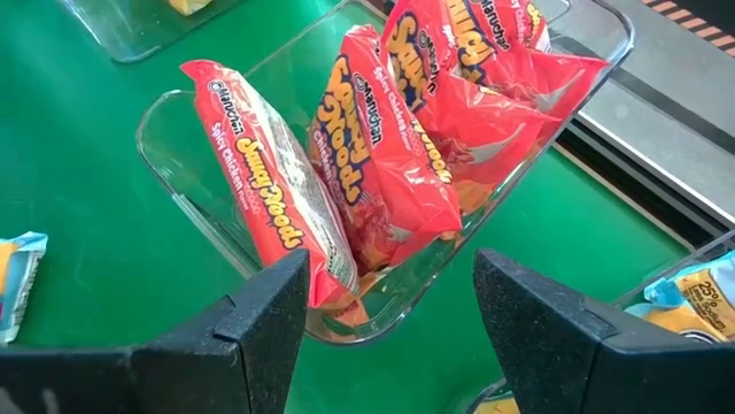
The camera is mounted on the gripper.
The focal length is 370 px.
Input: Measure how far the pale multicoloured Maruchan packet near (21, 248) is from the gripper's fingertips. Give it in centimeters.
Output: 30.2 cm.
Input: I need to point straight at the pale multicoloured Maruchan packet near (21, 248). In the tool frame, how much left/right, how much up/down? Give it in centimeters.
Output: Left by 25.8 cm / down by 6.6 cm.
